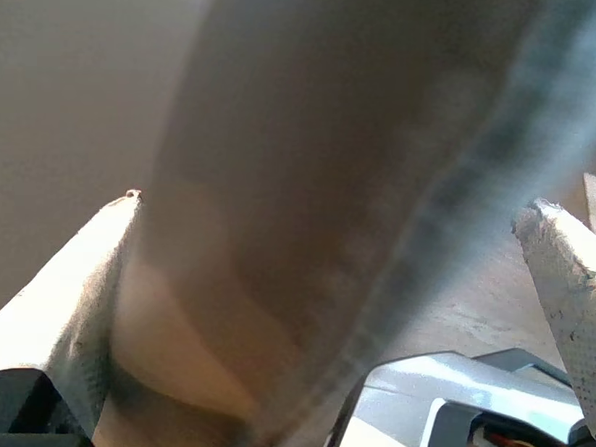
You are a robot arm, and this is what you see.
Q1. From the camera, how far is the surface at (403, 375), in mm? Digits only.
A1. 600

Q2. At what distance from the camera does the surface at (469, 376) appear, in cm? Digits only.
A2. 62.2

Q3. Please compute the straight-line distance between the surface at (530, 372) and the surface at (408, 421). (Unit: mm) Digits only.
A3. 237

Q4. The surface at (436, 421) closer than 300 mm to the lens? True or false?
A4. false

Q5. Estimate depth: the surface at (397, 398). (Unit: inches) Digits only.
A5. 22.8

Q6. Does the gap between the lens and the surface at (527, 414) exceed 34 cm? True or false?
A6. true

